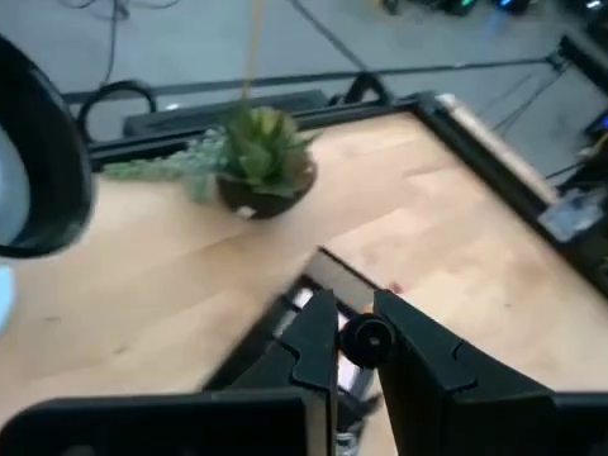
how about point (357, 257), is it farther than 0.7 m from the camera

no

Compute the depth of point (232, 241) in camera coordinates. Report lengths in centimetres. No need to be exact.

40 cm

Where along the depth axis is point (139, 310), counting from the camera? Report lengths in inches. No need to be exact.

13 in

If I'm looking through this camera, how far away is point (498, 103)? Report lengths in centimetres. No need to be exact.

323 cm

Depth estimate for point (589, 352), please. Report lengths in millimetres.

494 mm

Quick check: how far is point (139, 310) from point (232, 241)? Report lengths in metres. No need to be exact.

0.11 m

